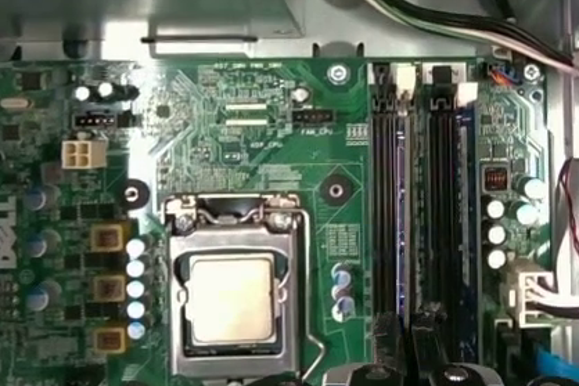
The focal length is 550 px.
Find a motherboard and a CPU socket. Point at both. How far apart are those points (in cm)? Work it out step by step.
Motherboard: pixel (162, 234), depth ≈ 20.0 cm
CPU socket: pixel (233, 255), depth ≈ 19.8 cm
Difference in the image plane ≈ 2.7 cm
Depth difference = 20.0 - 19.8 = 0.2 cm
Distance = √(difference in the image plane² + depth difference²) = √(2.7² + 0.2²) = 2.7 cm
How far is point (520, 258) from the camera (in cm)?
20.0
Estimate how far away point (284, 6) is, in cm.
16.0
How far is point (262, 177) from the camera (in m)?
0.204
